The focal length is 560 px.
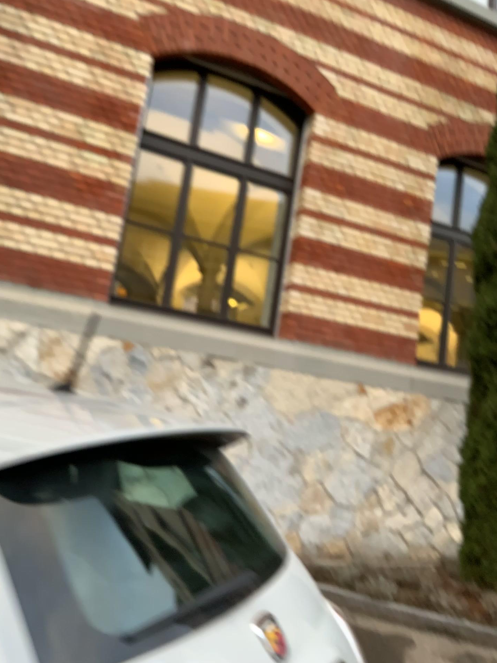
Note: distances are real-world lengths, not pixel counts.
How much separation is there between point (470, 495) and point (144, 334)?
2.90 m

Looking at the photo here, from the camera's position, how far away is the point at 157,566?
1153mm

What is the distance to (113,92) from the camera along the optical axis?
491cm

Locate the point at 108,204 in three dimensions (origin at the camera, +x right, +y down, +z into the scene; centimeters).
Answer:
(-122, -111, 489)

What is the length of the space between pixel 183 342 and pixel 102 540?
391cm

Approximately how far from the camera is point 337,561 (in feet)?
15.1

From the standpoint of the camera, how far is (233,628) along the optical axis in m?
1.16

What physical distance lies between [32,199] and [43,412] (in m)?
3.94

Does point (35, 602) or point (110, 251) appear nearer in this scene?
point (35, 602)

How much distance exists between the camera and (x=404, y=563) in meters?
4.48

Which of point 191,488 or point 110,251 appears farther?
point 110,251

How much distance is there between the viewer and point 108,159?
4.89 meters

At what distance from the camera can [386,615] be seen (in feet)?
13.1

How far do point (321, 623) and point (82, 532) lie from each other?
82 cm

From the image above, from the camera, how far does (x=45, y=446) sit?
100 cm

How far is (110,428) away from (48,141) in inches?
165

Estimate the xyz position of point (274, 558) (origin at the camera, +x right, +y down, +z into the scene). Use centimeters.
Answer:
(7, 60, 151)

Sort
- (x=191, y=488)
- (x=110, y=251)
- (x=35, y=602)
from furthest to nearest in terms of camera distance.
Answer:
(x=110, y=251), (x=191, y=488), (x=35, y=602)

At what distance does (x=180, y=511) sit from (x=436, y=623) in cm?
341

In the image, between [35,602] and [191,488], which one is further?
[191,488]

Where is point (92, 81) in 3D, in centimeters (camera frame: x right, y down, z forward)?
(-135, -215, 484)

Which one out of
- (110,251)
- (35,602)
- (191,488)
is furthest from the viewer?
(110,251)

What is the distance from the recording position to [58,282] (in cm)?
468
